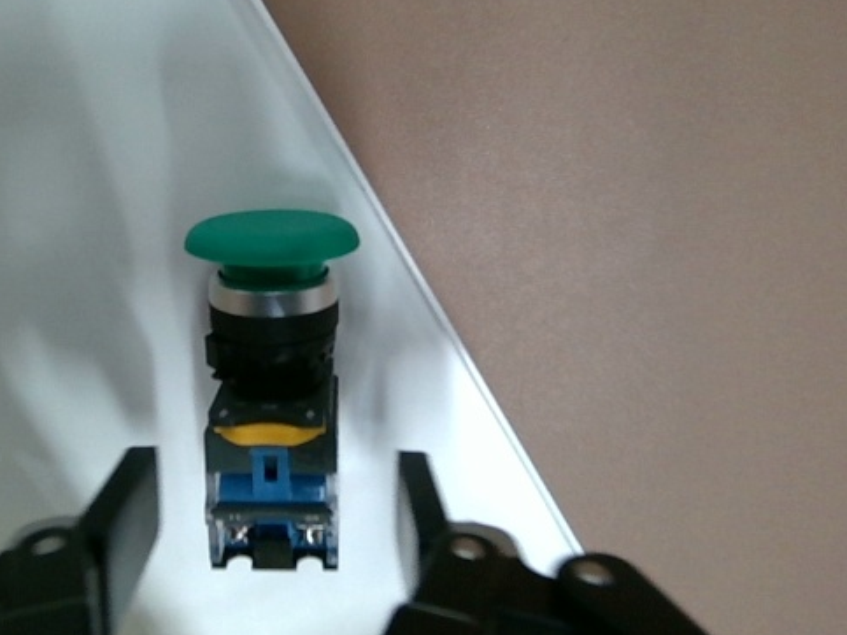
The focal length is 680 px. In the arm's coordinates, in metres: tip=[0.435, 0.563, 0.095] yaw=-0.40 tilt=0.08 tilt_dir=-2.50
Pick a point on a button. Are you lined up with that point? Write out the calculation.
Button: at (270, 378)
Where the gripper would land: (280, 486)
Gap right in the image ≈ -0.002 m
Gap up in the image ≈ 0.026 m
Image right, in the arm's axes = (cos(yaw), sin(yaw)) = (cos(-0.40), sin(-0.40)) = (0.921, -0.389)
Image up, in the arm's axes = (-sin(yaw), cos(yaw)) = (0.389, 0.921)
Move = gap right × image right + gap up × image up = -0.002 × (0.921, -0.389) + 0.026 × (0.389, 0.921) = (0.008, 0.025) m
Goal = tip + move = (0.435, 0.563) + (0.008, 0.025) = (0.443, 0.588) m
Length of the move = √(0.008² + 0.025²) = 0.026 m
Lined up (within 0.02 m)? 0.026 ≥ 0.02, so no
